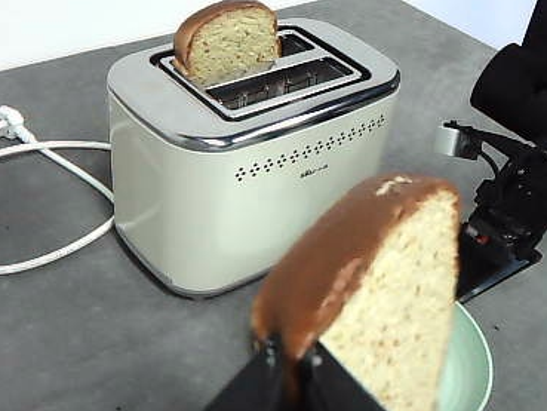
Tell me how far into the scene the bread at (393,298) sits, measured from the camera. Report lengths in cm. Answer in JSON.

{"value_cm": 15.1}

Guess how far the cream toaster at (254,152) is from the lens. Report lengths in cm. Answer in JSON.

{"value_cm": 51.3}

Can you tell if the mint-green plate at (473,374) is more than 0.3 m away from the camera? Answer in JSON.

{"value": true}

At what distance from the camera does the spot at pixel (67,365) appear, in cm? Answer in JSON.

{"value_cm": 54.3}

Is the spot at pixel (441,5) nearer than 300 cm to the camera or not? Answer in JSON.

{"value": true}

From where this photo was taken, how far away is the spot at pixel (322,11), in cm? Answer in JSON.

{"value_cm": 115.7}

